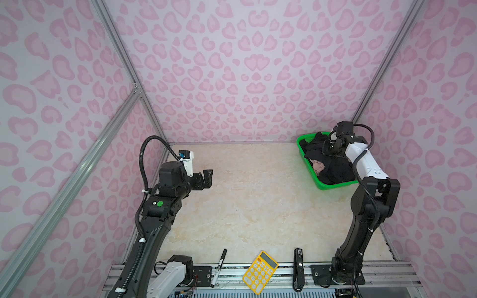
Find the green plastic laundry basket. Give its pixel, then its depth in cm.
(308, 138), 114.3 cm
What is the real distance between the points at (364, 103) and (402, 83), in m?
0.212
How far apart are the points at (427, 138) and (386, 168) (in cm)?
24.2
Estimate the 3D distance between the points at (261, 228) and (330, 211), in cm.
36.1
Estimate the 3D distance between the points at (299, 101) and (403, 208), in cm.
70.7
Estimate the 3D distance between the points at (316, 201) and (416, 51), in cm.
75.8
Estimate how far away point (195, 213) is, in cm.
92.5
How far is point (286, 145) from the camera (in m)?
1.224
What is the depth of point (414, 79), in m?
0.752
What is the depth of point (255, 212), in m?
0.928
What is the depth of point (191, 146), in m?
1.226
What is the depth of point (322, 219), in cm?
90.1
